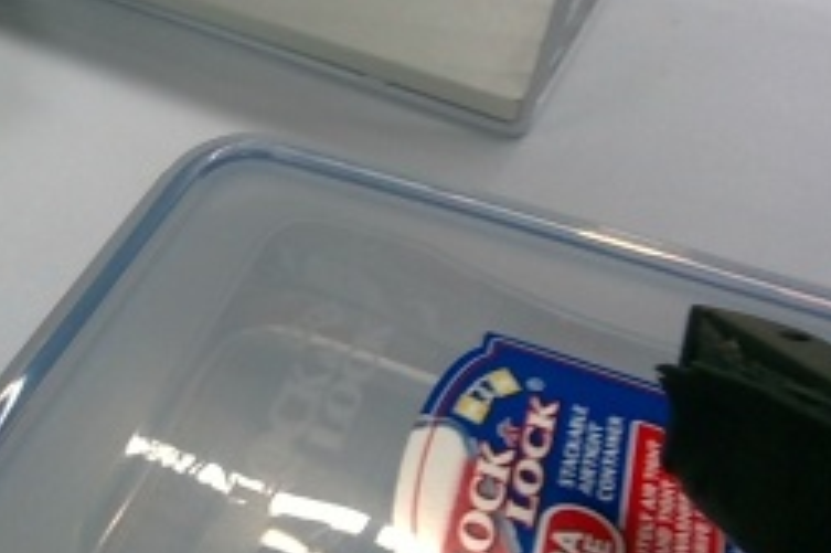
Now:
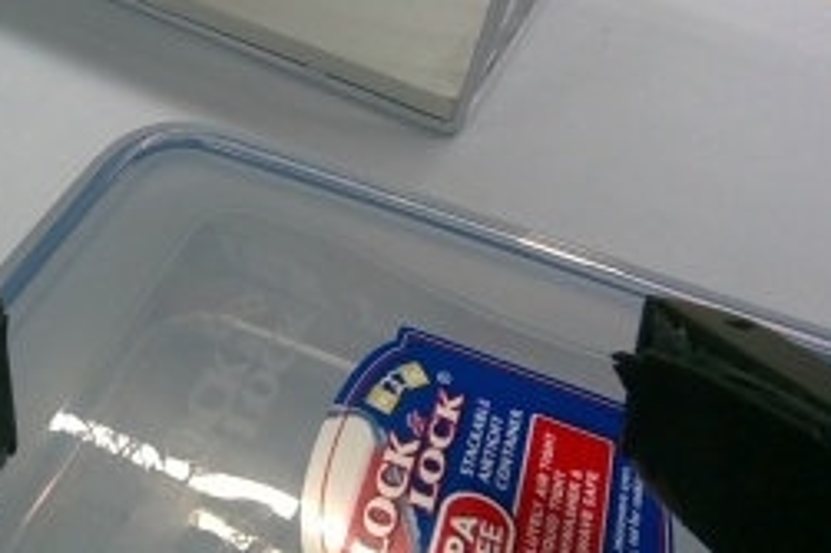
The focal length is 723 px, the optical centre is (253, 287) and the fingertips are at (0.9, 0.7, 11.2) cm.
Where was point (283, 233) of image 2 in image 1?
[355, 242]
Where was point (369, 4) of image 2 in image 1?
[425, 10]
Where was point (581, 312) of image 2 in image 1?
[671, 311]
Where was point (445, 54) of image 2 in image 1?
[507, 55]
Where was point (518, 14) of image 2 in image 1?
[581, 11]
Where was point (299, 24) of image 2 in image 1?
[356, 33]
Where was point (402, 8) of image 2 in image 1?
[459, 11]
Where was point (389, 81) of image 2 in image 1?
[449, 85]
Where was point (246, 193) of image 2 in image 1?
[316, 203]
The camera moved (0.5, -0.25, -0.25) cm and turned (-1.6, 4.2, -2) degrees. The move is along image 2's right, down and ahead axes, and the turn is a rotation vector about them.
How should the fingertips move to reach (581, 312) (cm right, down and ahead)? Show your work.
Same point in image 1: (671, 311)
Lens distortion: small
Without the rotation = (671, 311) rotated by (1.6, -4.2, 2) degrees = (602, 303)
Shift in x = 602 - 581 = 21 px
Pixels from centre = 602 - 253 = 349 px
Depth = (focal length · move right - pixels from centre · move ahead) / shift = (723 · 0.5 - 349 · (-0.25)) / 21 = (361.5 - (-87.25)) / 21 = 448.75 / 21 = 21.4 cm
Right of the camera = (x - centre x) · depth / focal length = (581 - 253) · 21.4 / 723 = 9.7 cm
Down from the camera = (y - centre y) · depth / focal length = (312 - 287) · 21.4 / 723 = 0.7 cm
Offset = (right, down, depth) - fingertips = (9.7, 0.7, 21.4) - (0.9, 0.7, 11.2) = (8.8, 0.0, 10.2) cm
If I closed now, would that point be between the fingertips? no
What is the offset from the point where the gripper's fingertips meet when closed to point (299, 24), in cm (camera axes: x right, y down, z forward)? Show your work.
Same point in image 1: (356, 33)
Lens distortion: small
Without the rotation = (356, 33) rotated by (1.6, -4.2, 2) degrees = (312, 15)
Shift in x = 312 - 299 = 13 px
Pixels from centre = 312 - 253 = 59 px
Depth = (focal length · move right - pixels from centre · move ahead) / shift = (723 · 0.5 - 59 · (-0.25)) / 13 = (361.5 - (-14.75)) / 13 = 376.25 / 13 = 28.9 cm
Right of the camera = (x - centre x) · depth / focal length = (299 - 253) · 28.9 / 723 = 1.8 cm
Down from the camera = (y - centre y) · depth / focal length = (24 - 287) · 28.9 / 723 = -10.5 cm
Offset = (right, down, depth) - fingertips = (1.8, -10.5, 28.9) - (0.9, 0.7, 11.2) = (0.9, -11.2, 17.7) cm
If I closed now, would that point be between the fingertips? no
